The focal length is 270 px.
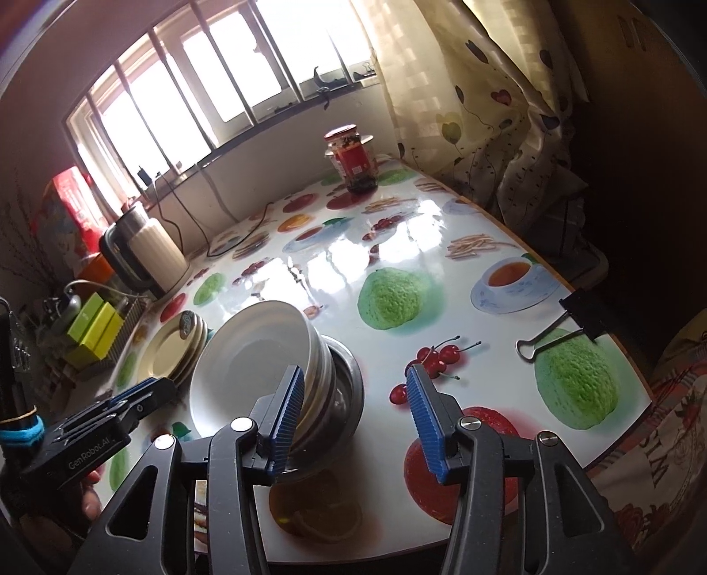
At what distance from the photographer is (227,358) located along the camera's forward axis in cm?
19.1

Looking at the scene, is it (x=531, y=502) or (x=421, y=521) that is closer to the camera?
(x=531, y=502)

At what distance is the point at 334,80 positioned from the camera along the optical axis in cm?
56.8

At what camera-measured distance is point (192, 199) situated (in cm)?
65.9

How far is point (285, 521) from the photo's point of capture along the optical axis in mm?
155

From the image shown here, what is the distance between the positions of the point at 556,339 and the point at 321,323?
0.234 m

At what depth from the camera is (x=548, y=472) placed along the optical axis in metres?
0.049

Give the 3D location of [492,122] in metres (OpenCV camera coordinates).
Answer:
(0.306, -0.392, 0.444)

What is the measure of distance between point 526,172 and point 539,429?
510 mm

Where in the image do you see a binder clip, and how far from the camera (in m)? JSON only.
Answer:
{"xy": [561, 327], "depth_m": 0.179}

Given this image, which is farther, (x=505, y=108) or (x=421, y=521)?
(x=505, y=108)

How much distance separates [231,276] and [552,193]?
77.9cm

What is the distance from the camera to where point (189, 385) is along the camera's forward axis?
1.000ft

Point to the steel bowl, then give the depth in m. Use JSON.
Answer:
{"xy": [349, 389], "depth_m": 0.183}

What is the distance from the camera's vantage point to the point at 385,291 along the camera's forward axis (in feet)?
0.959

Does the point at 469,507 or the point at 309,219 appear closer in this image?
the point at 469,507

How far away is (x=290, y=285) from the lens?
373 mm

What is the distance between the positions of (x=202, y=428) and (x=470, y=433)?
0.161 meters

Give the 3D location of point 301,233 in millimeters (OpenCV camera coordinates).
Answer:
(-95, -122, 477)
